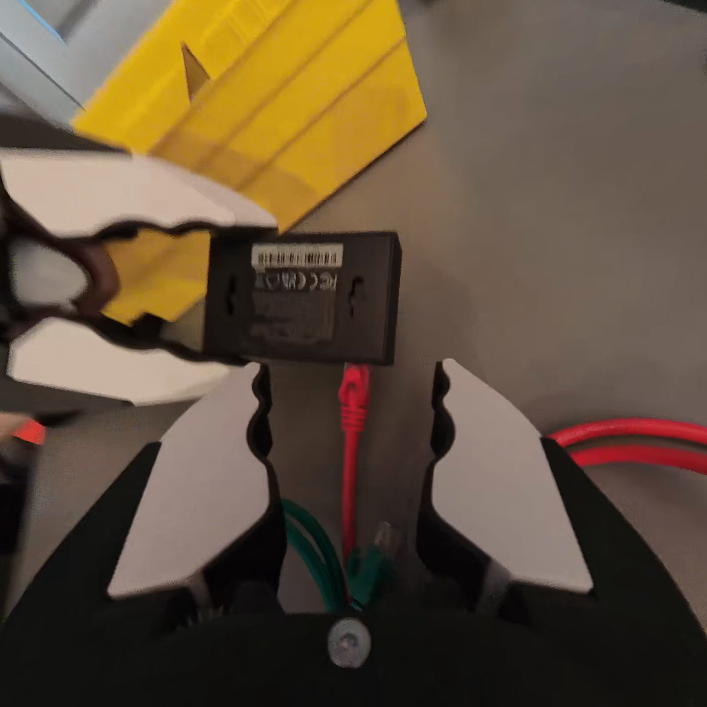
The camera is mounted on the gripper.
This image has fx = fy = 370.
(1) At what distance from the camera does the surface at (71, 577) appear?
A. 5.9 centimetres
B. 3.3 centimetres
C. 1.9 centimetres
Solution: A
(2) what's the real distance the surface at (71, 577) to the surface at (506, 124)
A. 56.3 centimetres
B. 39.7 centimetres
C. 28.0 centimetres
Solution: C
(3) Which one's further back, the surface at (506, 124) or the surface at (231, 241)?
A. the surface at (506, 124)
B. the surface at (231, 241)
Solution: A
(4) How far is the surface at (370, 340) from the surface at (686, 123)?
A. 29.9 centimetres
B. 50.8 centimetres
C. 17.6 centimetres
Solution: C
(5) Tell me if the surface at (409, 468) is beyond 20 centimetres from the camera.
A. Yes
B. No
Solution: B
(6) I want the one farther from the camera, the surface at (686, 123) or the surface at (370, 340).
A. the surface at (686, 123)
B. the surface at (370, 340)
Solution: A
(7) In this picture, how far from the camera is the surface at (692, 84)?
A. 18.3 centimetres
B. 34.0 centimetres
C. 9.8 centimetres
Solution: A
